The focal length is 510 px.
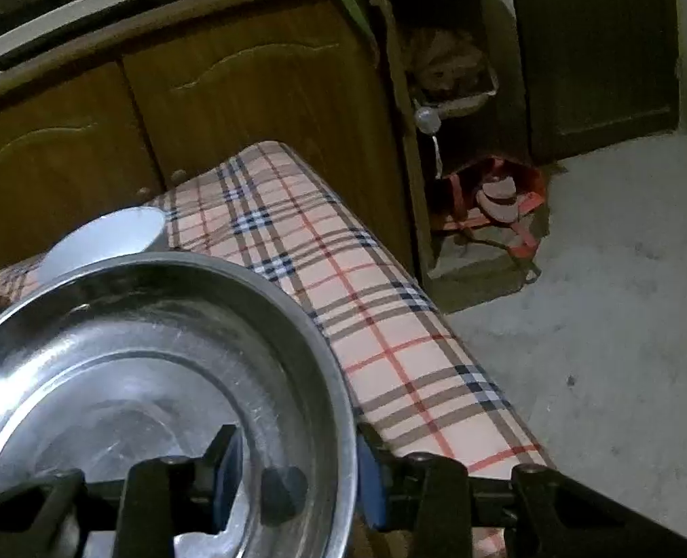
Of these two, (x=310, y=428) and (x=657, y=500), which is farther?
(x=657, y=500)

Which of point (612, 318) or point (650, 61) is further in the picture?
point (650, 61)

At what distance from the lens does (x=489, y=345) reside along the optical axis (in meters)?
0.966

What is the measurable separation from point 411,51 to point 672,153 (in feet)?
4.080

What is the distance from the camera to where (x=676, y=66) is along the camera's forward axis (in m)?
1.555

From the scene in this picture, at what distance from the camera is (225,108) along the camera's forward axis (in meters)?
0.706

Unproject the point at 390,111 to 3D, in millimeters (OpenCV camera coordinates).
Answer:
(79, -273, 795)

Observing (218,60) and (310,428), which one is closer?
(310,428)

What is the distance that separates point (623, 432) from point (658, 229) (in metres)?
0.691

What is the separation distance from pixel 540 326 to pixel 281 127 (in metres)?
0.634

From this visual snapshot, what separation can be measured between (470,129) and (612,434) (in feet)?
2.214

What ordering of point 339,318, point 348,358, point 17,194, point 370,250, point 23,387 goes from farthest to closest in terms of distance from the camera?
point 17,194 → point 370,250 → point 339,318 → point 348,358 → point 23,387

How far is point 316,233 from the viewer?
1.510 feet

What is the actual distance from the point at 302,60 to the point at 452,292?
0.581 m

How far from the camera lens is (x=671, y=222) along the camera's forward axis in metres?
1.179

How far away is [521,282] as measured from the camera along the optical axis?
1073mm

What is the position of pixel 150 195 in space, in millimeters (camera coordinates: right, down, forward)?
(-293, -132, 729)

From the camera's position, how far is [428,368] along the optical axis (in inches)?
11.70

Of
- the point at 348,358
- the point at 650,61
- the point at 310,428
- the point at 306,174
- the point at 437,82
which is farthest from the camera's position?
the point at 650,61

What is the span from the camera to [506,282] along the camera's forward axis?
1068 mm

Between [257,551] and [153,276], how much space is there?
0.401 feet

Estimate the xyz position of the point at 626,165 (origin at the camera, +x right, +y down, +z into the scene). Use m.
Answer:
(0.953, -0.388, 1.480)

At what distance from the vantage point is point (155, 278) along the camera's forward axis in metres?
0.204
